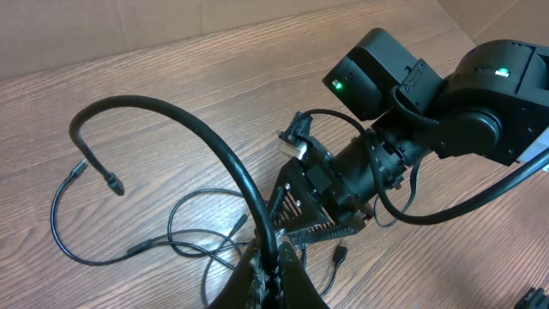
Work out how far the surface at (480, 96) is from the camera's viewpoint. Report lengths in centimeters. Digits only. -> 18.7
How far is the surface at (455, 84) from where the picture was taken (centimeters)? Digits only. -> 20.1
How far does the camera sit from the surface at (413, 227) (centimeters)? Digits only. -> 51.9
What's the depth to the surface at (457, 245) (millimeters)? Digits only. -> 526
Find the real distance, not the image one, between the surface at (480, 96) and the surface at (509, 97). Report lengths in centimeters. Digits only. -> 1.5
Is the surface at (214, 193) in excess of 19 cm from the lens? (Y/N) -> Y.
